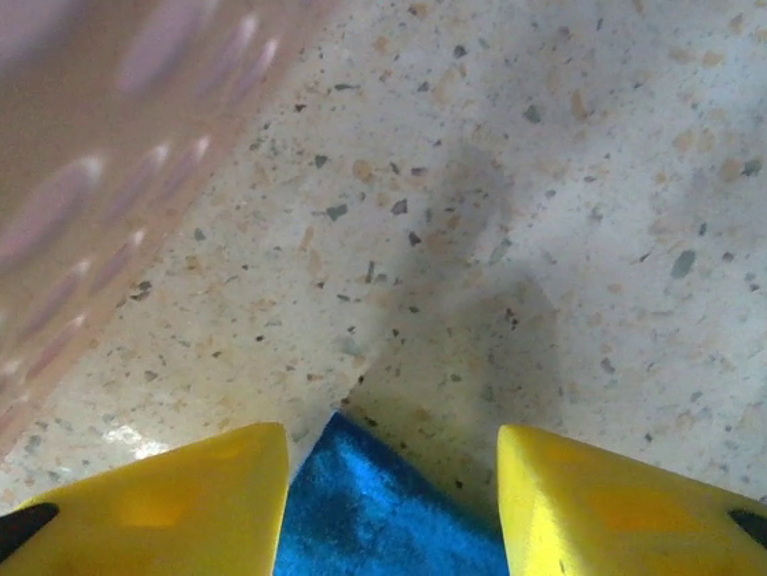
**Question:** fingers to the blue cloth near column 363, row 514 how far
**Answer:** 1.8 centimetres

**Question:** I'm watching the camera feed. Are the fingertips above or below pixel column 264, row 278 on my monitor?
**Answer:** below

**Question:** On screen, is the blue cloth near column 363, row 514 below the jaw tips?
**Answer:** yes

